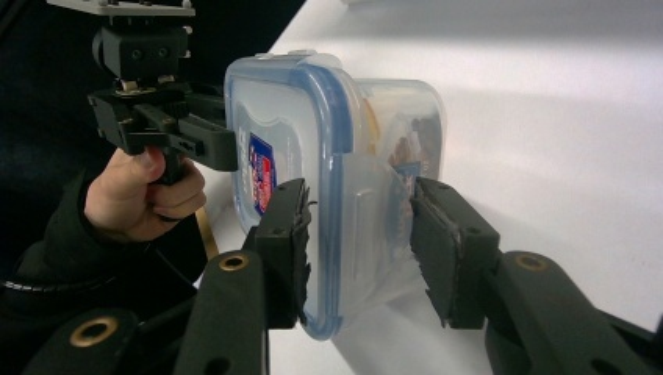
I'd like the distance from the camera to point (97, 82).
(1) 99.7 centimetres (2) 200.0 centimetres (3) 49.7 centimetres
Answer: 1
I'd like the distance from the camera to point (609, 152).
(1) 26.0 centimetres (2) 5.9 centimetres (3) 12.4 centimetres (4) 2.8 centimetres
Answer: 3
I'd like the distance from the camera to point (255, 180).
(1) 29.0 centimetres (2) 17.1 centimetres
Answer: 2
I'd like the distance from the camera to point (210, 246).
(1) 59.1 centimetres (2) 112.6 centimetres (3) 31.0 centimetres (4) 16.2 centimetres
Answer: 3
I'd like the distance from the camera to point (235, 150).
(1) 5.6 centimetres (2) 18.6 centimetres (3) 10.2 centimetres
Answer: 2
I'd like the distance from the camera to point (655, 249).
(1) 5.3 centimetres (2) 10.3 centimetres (3) 20.1 centimetres
Answer: 2
Calculate the distance from point (97, 82) to point (210, 246).
(1) 97.0 centimetres (2) 945.0 centimetres (3) 207.2 centimetres (4) 442.5 centimetres
Answer: 1
